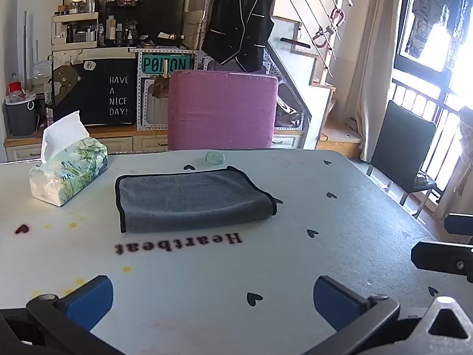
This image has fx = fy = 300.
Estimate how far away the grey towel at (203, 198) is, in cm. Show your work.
Actual size ≈ 29.9 cm
Opposite edges: (117, 206), (267, 193)
Apparent size = sqrt((267 - 117)^2 + (206 - 193)^2) = 151 px
Depth = focal length * actual size / apparent size = 300 * 29.9 / 151 = 59.4 cm
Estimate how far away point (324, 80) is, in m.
2.284
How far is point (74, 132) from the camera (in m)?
0.600
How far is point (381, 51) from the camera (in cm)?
237.8
